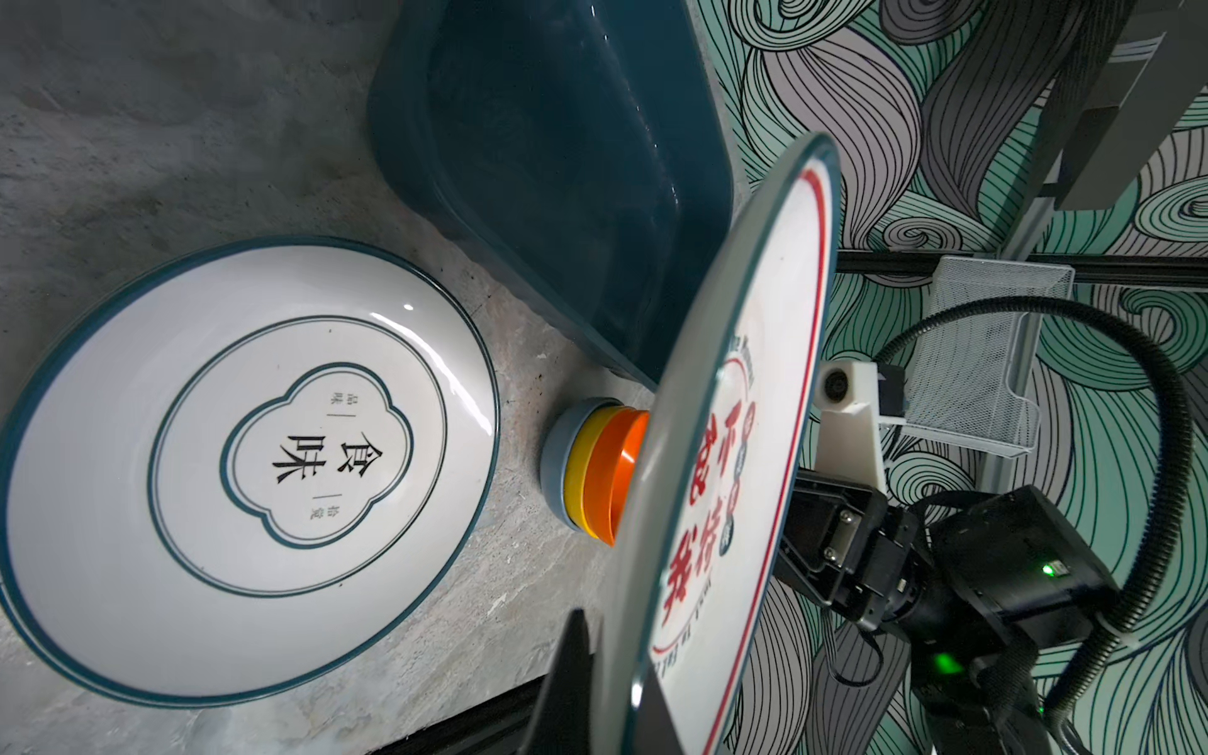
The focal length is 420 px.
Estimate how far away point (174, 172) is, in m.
0.167
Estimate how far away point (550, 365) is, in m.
0.375
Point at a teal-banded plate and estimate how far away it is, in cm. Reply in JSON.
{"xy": [241, 496], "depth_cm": 18.6}
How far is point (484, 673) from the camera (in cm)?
37.1
